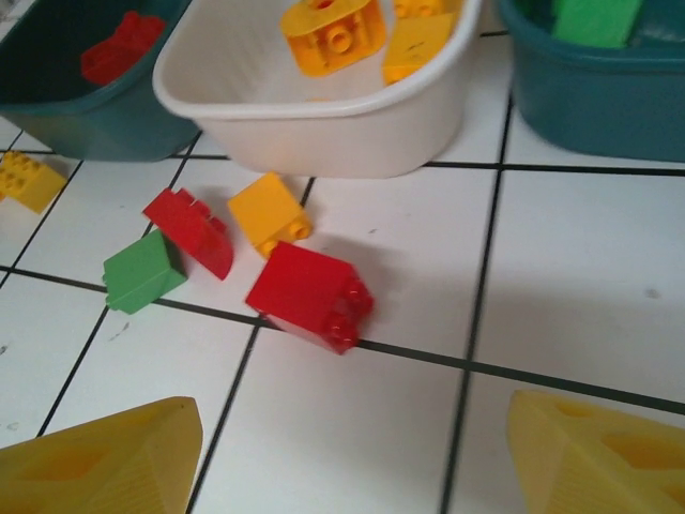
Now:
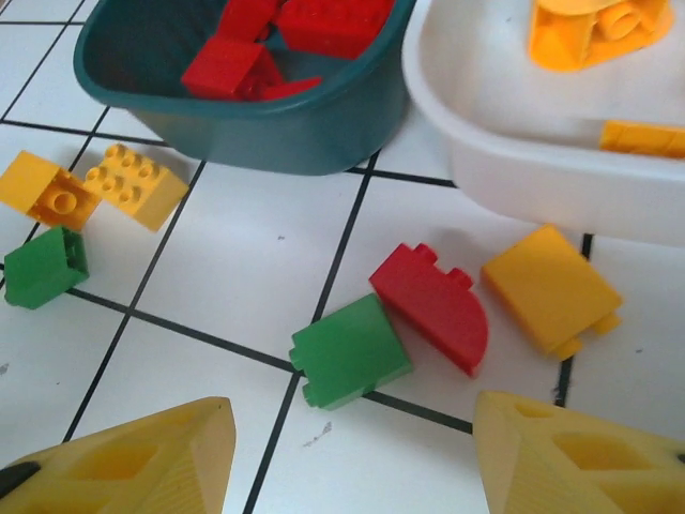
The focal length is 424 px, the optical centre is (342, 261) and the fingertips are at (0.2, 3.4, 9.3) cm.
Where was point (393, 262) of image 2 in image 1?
[159, 201]
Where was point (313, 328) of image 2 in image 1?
[117, 256]
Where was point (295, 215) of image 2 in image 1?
[133, 191]
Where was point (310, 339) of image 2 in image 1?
[114, 263]
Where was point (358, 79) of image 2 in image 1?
[130, 81]
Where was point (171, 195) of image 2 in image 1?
[51, 185]
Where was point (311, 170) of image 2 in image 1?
[140, 156]
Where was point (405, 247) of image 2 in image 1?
[168, 192]
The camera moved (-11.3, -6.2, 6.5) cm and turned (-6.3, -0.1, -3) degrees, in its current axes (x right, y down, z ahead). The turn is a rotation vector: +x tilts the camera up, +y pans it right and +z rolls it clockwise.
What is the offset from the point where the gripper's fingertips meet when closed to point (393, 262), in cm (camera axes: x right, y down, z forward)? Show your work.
Same point in image 1: (159, 201)
Lens distortion: small
With the camera's turn undone = (159, 201) rotated by (6.3, 0.1, 3) degrees = (160, 143)
Parallax in x = 160 − 393 = -233 px
Pixels from centre = 160 − 342 = -182 px
Depth = (focal length × move right − pixels from centre × move ahead) / parallax = (424 × (-11.3) − (-182) × 6.5) / (-233) = (-4791.2 − (-1183)) / (-233) = -3608.2 / (-233) = 15.5 cm
Right of the camera = (x − centre x) × depth / focal length = (393 − 342) × 15.5 / 424 = 1.9 cm
Down from the camera = (y − centre y) × depth / focal length = (262 − 261) × 15.5 / 424 = 0.0 cm
From the fingertips = (right, down, depth) − fingertips = (1.9, 0.0, 15.5) − (0.2, 3.4, 9.3) = (1.7, -3.4, 6.2) cm
If I closed now, would that point be between the fingertips? no
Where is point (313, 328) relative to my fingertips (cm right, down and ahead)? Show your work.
Same point in image 1: (117, 256)
Lens distortion: small
With the camera's turn undone = (117, 256) rotated by (6.3, 0.1, 3) degrees = (118, 197)
Parallax in x = 118 − 313 = -195 px
Pixels from centre = 118 − 342 = -224 px
Depth = (focal length × move right − pixels from centre × move ahead) / parallax = (424 × (-11.3) − (-224) × 6.5) / (-195) = (-4791.2 − (-1456)) / (-195) = -3335.2 / (-195) = 17.1 cm
Right of the camera = (x − centre x) × depth / focal length = (313 − 342) × 17.1 / 424 = -1.2 cm
Down from the camera = (y − centre y) × depth / focal length = (328 − 261) × 17.1 / 424 = 2.7 cm
From the fingertips = (right, down, depth) − fingertips = (-1.2, 2.7, 17.1) − (0.2, 3.4, 9.3) = (-1.4, -0.7, 7.8) cm
If I closed now, would that point be between the fingertips? no
